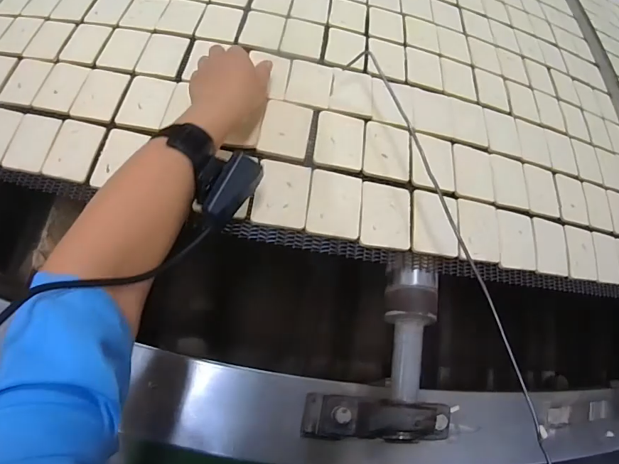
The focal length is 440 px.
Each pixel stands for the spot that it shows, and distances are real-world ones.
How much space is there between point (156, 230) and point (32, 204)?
1.746 ft

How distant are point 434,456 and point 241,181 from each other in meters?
0.486

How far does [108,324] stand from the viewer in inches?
9.73

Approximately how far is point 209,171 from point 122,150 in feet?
0.528

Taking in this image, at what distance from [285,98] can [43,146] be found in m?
0.309

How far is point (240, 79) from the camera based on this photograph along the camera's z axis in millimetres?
435

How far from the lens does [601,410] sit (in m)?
0.581

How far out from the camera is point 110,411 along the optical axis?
223mm

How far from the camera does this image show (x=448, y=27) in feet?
2.222

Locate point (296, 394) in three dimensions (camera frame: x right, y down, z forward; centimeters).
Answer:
(-1.5, 21.6, 55.2)

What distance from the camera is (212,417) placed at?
1.759 feet

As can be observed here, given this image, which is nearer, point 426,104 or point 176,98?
point 176,98

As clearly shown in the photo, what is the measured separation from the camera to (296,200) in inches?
18.86

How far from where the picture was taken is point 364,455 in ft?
1.810

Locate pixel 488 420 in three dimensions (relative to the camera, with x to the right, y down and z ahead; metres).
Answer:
(0.281, 0.302, 0.603)

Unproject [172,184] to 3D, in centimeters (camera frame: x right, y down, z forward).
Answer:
(-11.0, -3.7, 33.7)

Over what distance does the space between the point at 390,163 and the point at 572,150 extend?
1.168 ft

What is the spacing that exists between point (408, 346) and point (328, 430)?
12.8 centimetres

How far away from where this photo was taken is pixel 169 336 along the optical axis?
1.421 metres
